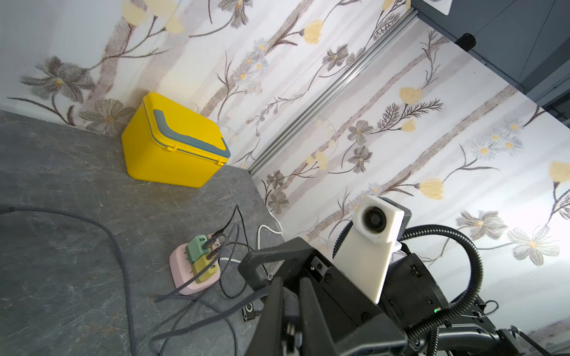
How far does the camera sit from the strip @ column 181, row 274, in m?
0.413 m
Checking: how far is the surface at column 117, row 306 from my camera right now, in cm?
32.7 cm
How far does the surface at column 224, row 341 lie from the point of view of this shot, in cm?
42.8 cm
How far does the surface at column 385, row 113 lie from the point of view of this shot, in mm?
813 mm
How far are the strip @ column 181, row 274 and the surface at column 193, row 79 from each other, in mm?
476 mm
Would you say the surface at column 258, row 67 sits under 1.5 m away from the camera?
yes
